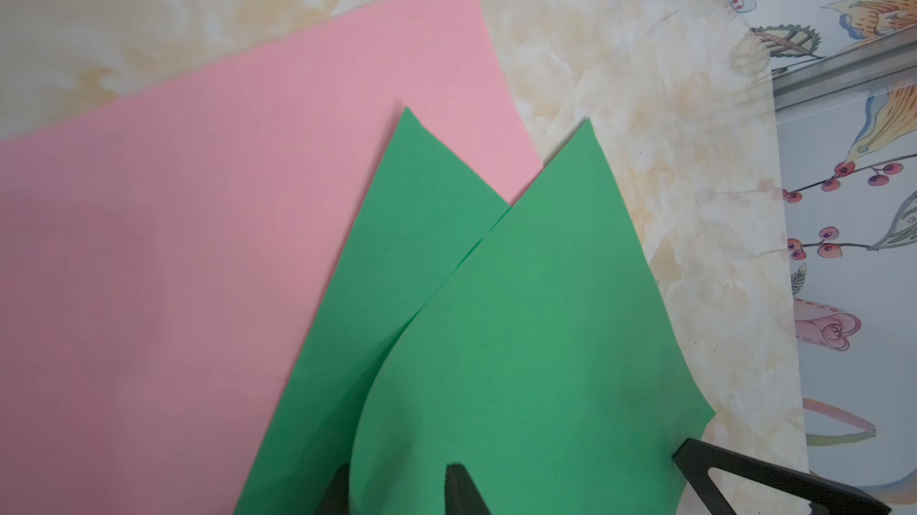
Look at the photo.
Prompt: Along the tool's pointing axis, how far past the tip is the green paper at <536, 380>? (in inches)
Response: 1.8

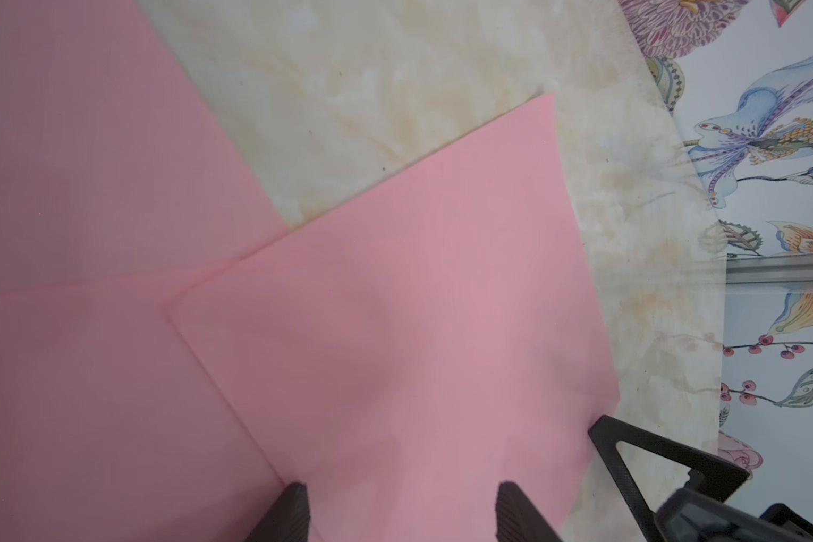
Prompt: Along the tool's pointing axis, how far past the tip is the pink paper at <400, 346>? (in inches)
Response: 1.5

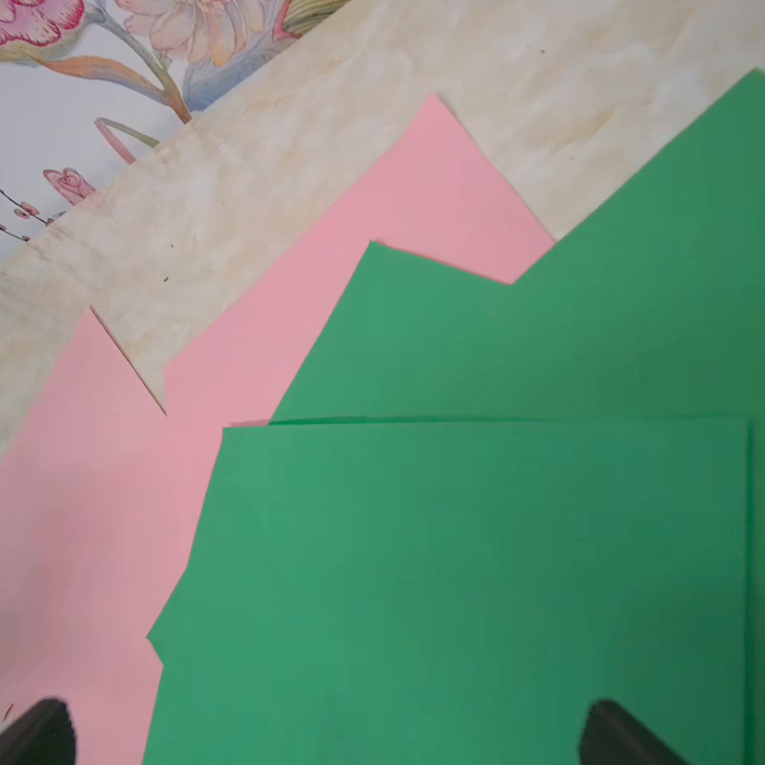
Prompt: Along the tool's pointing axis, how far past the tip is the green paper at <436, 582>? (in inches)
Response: 2.3

